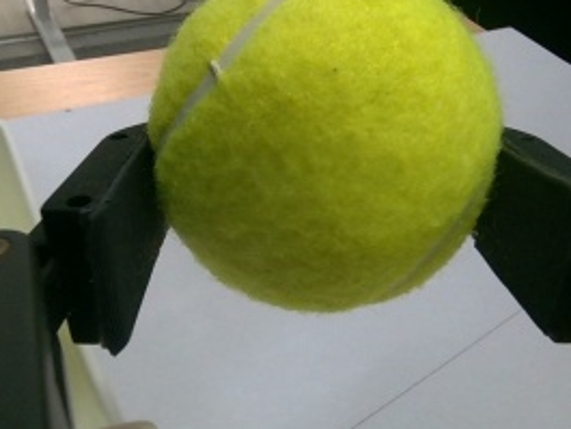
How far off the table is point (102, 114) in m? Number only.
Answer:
0.000
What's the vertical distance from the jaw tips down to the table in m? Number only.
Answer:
0.169
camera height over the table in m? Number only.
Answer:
0.239
